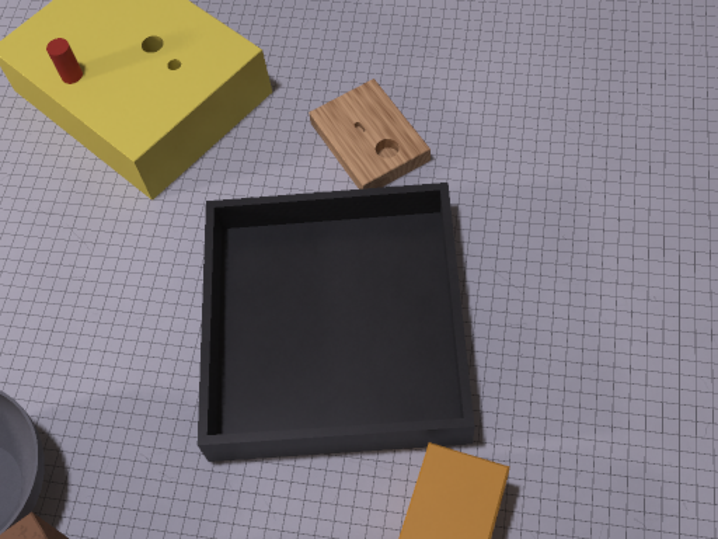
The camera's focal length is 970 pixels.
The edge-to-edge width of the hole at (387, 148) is 1.4 centimetres.
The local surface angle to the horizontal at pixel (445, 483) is 0°.
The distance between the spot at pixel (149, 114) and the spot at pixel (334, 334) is 16.7 centimetres.
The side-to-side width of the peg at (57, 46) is 1.3 centimetres.
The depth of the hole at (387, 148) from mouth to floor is 0.9 centimetres.
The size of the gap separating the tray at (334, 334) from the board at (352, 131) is 1.2 centimetres.
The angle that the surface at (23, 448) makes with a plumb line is 47°.
